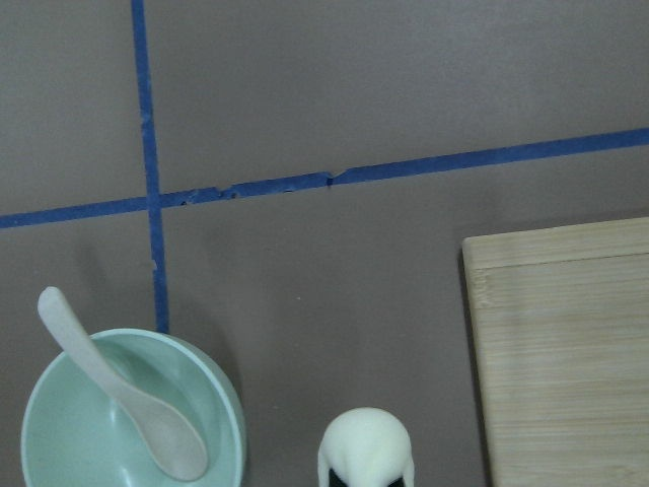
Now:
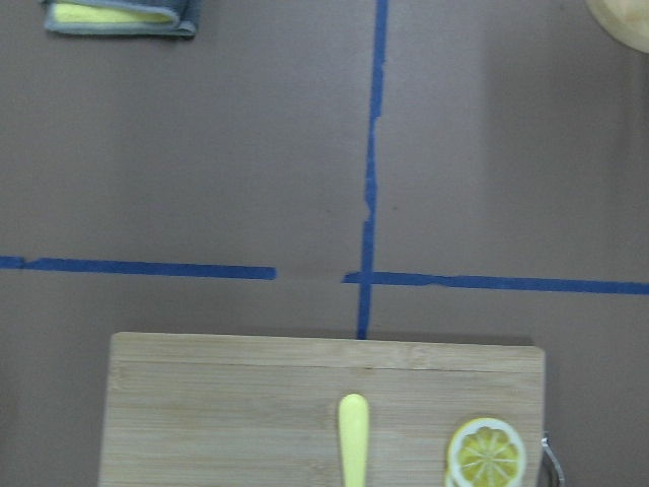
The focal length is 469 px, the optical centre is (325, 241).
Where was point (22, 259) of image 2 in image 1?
[328, 174]
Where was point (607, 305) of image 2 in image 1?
out of view
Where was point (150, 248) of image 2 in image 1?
[480, 130]
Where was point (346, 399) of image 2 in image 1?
out of view
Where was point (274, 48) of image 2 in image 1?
out of view
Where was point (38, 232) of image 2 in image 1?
[340, 140]
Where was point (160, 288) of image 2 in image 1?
[504, 177]
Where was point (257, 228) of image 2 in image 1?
[617, 77]
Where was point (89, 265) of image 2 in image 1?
[408, 166]
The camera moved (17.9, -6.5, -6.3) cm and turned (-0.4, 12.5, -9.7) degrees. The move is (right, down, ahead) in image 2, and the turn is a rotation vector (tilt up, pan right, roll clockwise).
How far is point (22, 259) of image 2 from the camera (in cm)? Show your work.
Same point in image 1: (328, 174)
Lens distortion: small
With the camera's turn undone = (328, 174) rotated by (0.4, -12.5, 9.7) degrees = (237, 162)
Disparity in x = 237 − 22 = 215 px
Pixels from centre = 237 − 325 = -88 px
Depth = (focal length × move right − pixels from centre × move ahead) ÷ disparity = (469 × 17.9 − (-88) × (-6.3)) ÷ 215 = (8395.1 − 554.4) ÷ 215 = 7840.7 ÷ 215 = 36.5 cm
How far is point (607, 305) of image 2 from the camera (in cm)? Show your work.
Same point in image 1: out of view, so can't triangulate
Depth by eye ≈ 38.5 cm
